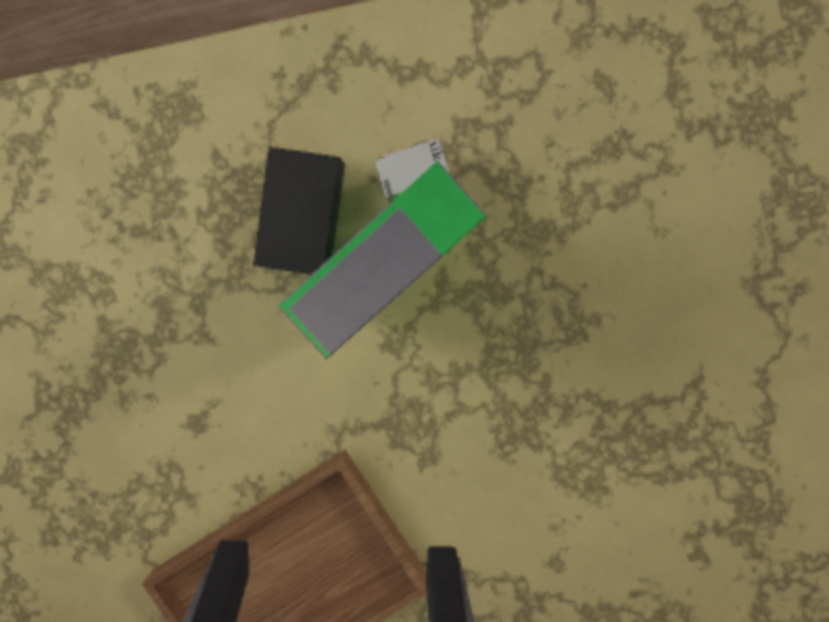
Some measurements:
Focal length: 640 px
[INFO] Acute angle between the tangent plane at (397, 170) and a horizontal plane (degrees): 0
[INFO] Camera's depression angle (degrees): 86
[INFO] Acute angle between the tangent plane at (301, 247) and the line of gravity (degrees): 90
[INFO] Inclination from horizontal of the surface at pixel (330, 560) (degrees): 0
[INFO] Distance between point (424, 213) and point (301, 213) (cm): 16.1
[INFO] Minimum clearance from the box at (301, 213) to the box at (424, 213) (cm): 0.9
